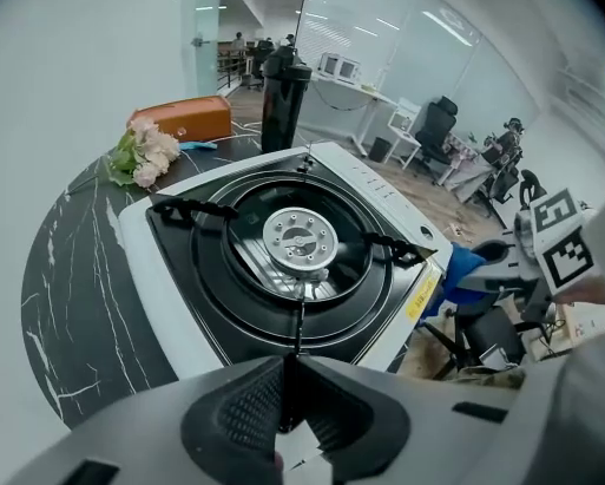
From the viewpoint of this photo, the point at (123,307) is 14.3 cm away.
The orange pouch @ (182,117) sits 31.0 cm from the camera.
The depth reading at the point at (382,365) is 12.0 cm.
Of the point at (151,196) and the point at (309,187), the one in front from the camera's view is the point at (151,196).
